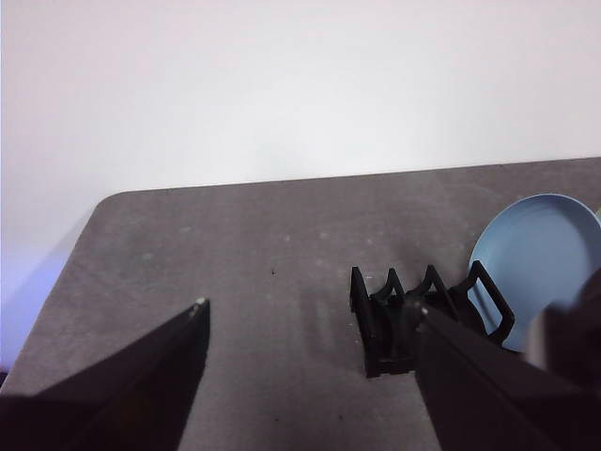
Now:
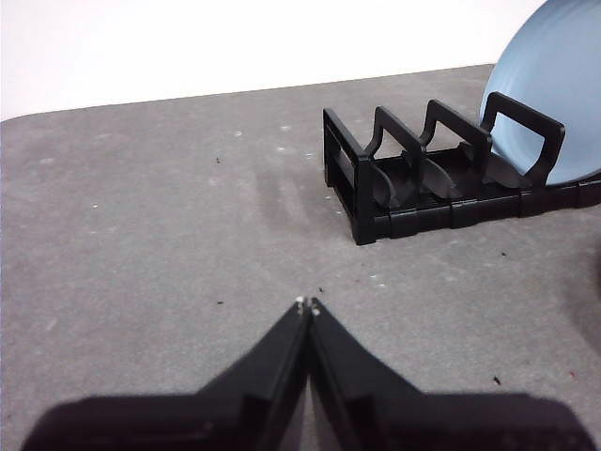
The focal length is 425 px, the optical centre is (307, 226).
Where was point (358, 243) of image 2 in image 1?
[367, 376]
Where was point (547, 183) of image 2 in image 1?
[502, 346]
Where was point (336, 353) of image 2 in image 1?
on the gripper
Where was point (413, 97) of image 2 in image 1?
[428, 206]
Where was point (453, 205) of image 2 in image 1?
hidden
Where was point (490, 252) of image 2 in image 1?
hidden
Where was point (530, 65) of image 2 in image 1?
[509, 238]
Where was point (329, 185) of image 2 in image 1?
[352, 310]
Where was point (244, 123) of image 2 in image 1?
[292, 226]
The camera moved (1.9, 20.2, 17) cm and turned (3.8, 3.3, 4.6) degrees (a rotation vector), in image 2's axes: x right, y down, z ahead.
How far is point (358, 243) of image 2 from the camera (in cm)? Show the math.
Match in image 1: (367, 376)
Lens distortion: small
Without the rotation = (367, 376) rotated by (-3.8, -3.3, -4.6) degrees = (357, 403)
Disparity in y = 403 − 243 = 160 px
Pixels from centre = 403 − 226 = 177 px
Depth = (focal length × move down − pixels from centre × move ahead) ÷ disparity = (425 × 20.2 − 177 × 17) ÷ 160 = (8585 − 3009) ÷ 160 = 5576 ÷ 160 = 34.9 cm
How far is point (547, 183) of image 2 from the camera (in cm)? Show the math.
Match in image 1: (502, 346)
Lens distortion: small
Without the rotation = (502, 346) rotated by (-3.8, -3.3, -4.6) degrees = (487, 358)
Disparity in y = 358 − 183 = 175 px
Pixels from centre = 358 − 226 = 132 px
Depth = (focal length × move down − pixels from centre × move ahead) ÷ disparity = (425 × 20.2 − 132 × 17) ÷ 175 = (8585 − 2244) ÷ 175 = 6341 ÷ 175 = 36.2 cm
